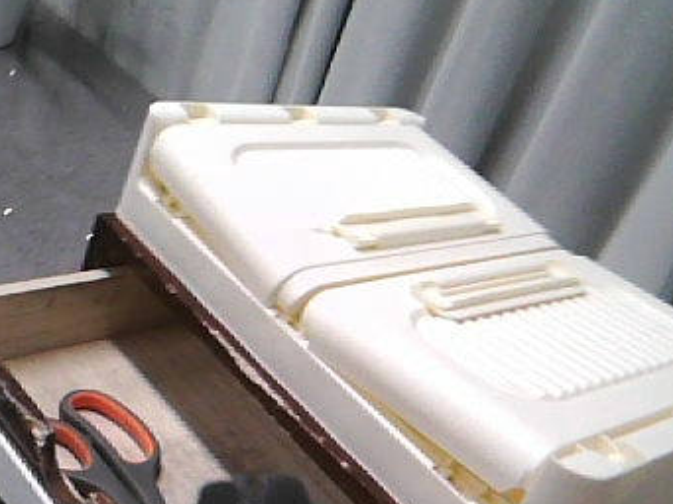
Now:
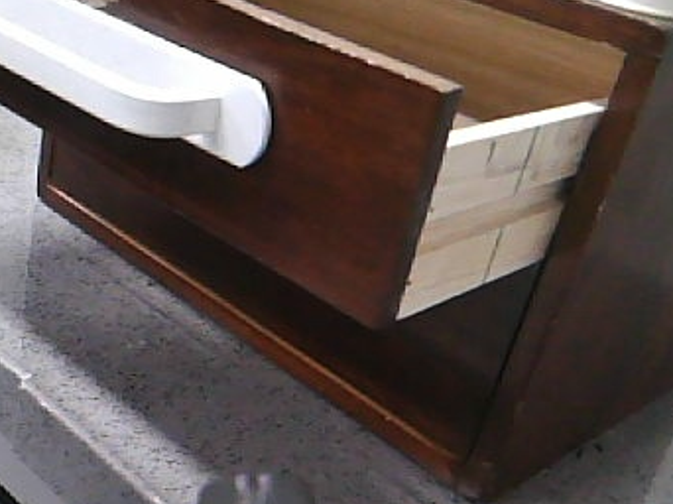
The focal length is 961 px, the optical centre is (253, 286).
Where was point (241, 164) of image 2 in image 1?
out of view
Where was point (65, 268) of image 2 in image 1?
out of view
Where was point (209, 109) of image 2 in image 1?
out of view
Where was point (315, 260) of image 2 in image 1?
out of view
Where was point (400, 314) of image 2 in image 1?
out of view
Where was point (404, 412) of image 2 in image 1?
out of view
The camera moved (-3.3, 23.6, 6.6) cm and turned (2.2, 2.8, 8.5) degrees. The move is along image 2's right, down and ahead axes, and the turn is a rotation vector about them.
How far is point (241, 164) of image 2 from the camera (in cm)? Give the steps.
Match in image 1: out of view, so can't triangulate
Depth ≈ 32.5 cm
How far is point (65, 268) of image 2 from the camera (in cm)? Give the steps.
Match in image 1: out of view, so can't triangulate
Depth ≈ 54.0 cm
